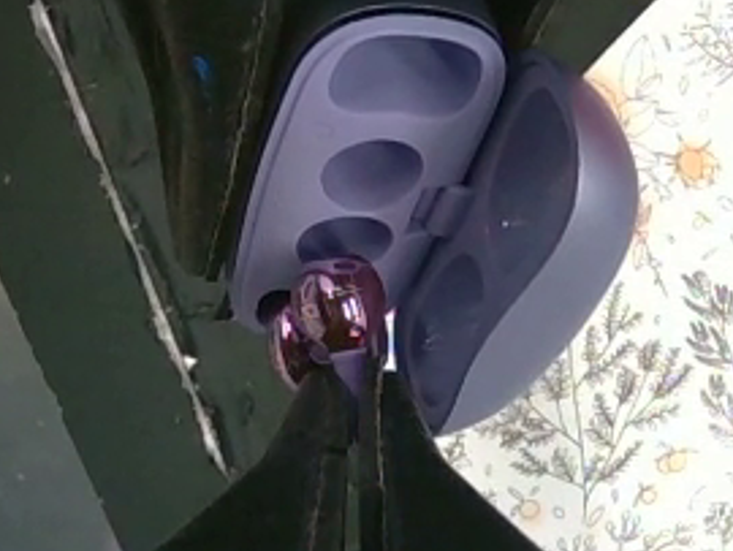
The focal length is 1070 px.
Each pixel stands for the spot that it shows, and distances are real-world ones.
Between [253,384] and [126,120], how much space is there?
0.122 meters

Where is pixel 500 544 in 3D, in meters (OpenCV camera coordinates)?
(0.011, 0.022, 0.086)

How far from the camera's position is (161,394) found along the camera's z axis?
0.450 m

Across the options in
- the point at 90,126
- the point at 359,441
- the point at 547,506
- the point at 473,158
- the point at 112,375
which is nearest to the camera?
the point at 359,441

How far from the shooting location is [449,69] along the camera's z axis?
130 mm

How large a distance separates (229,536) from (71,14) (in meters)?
0.354

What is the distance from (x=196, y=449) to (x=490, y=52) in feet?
1.175

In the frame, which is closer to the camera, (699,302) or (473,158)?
(473,158)

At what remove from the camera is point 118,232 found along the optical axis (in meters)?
0.429

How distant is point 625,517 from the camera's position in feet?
1.592

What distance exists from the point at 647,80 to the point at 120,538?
0.297m

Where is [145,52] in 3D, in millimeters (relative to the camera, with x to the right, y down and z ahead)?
(-31, -31, 148)

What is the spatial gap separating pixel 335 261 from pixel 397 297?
0.017m

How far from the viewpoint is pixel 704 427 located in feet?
1.561

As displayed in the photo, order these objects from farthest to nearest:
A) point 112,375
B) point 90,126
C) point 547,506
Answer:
point 547,506 → point 112,375 → point 90,126

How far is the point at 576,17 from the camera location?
129 mm

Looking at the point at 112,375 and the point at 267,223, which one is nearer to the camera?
the point at 267,223

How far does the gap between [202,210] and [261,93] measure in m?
0.024

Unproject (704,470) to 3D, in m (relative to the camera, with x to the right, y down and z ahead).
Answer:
(0.152, 0.088, 0.482)

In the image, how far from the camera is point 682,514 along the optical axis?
1.599 feet

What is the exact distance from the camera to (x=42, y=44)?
1.329ft

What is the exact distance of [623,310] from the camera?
0.457 meters

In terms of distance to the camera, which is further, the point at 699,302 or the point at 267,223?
the point at 699,302
